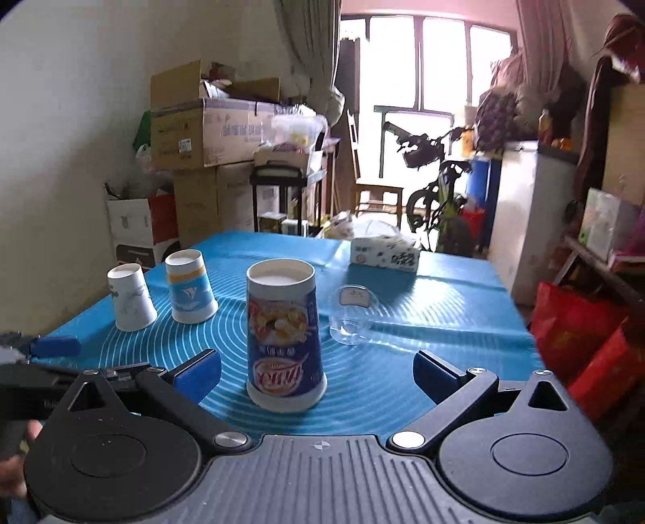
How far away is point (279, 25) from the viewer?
1.441 m

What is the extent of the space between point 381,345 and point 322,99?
5.656 ft

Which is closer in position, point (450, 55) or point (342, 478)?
point (342, 478)

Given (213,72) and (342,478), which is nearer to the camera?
(342,478)

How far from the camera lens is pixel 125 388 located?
7.5 centimetres

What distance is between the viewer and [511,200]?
136.8cm

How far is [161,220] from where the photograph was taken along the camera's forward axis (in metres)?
1.010

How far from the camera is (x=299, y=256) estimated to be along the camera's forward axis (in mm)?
587

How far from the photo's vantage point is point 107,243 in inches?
43.52

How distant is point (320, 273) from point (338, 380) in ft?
0.848

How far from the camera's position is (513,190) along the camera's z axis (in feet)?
4.350

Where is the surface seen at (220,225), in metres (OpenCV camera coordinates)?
(-0.342, -0.191, 0.954)

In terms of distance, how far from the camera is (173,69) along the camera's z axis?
67.9 cm

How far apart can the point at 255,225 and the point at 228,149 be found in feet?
0.915

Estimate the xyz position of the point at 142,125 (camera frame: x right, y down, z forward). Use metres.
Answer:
(-0.809, -0.705, 1.030)

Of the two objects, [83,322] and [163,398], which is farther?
[83,322]

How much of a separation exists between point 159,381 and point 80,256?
135.2cm

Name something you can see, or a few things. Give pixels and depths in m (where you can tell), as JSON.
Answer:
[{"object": "tall dark-blue printed paper cup", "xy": [284, 334], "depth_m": 0.224}, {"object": "blue mat", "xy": [423, 322], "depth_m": 0.383}, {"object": "clear plastic cup", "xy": [353, 315]}, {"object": "tissue box", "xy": [383, 253], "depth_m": 0.531}]
